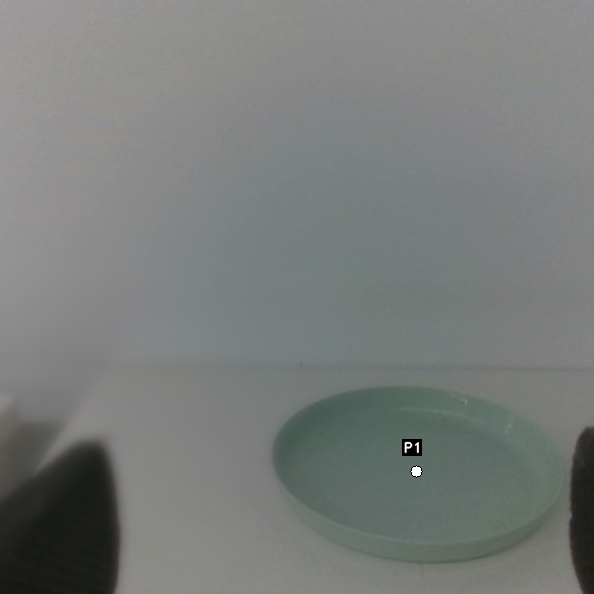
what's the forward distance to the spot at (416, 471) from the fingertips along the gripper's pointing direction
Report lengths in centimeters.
Around 32.6 centimeters to go.
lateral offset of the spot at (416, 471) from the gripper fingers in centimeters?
Just about 6.1 centimeters right.
